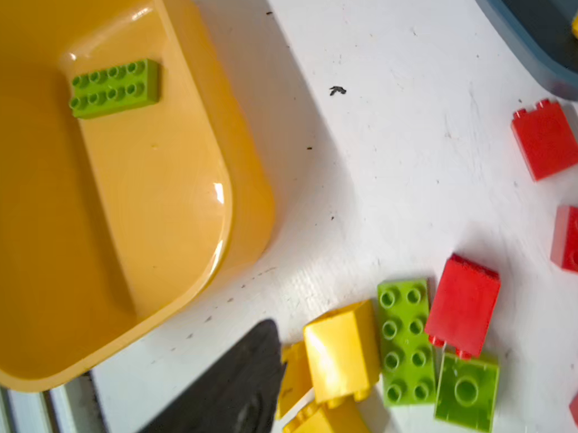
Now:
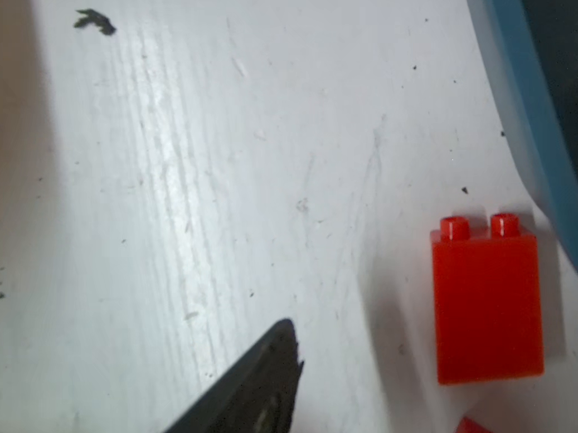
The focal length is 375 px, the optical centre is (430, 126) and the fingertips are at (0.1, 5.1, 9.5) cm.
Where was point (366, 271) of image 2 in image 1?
[486, 153]
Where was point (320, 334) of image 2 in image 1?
[474, 189]
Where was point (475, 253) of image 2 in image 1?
[532, 118]
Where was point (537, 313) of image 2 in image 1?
[570, 133]
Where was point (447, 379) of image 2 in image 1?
[539, 177]
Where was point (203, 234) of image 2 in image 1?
[408, 162]
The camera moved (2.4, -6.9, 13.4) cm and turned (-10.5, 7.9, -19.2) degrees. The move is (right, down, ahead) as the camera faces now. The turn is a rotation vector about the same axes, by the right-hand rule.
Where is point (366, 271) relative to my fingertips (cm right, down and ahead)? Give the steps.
Match in image 1: (486, 153)
Lens distortion: small
With the camera's turn undone = (486, 153) rotated by (10.5, -7.9, 19.2) degrees = (434, 94)
Parallax in y = 94 - 271 = -177 px
Pixels from centre = 94 - 126 = -32 px
Depth = (focal length * move down - pixels from centre * move ahead) / parallax = (375 * (-6.9) - (-32) * 13.4) / (-177) = (-2587.5 - (-428.8)) / (-177) = -2158.7 / (-177) = 12.2 cm
Right of the camera: about -2.1 cm
Down from the camera: about 4.4 cm
From the fingertips = (right, down, depth) - fingertips = (-2.1, 4.4, 12.2) - (0.1, 5.1, 9.5) = (-2.2, -0.7, 2.7) cm
Would closing now pinch that exact spot? no
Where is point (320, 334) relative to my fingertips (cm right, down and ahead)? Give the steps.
Match in image 1: (474, 189)
Lens distortion: small
With the camera's turn undone = (474, 189) rotated by (10.5, -7.9, 19.2) degrees = (411, 123)
Parallax in y = 123 - 334 = -211 px
Pixels from centre = 123 - 126 = -3 px
Depth = (focal length * move down - pixels from centre * move ahead) / parallax = (375 * (-6.9) - (-3) * 13.4) / (-211) = (-2587.5 - (-40.2)) / (-211) = -2547.3 / (-211) = 12.1 cm
Right of the camera: about -3.6 cm
Down from the camera: about 6.3 cm
From the fingertips = (right, down, depth) - fingertips = (-3.6, 6.3, 12.1) - (0.1, 5.1, 9.5) = (-3.7, 1.2, 2.6) cm
Would closing now pinch that exact spot? no
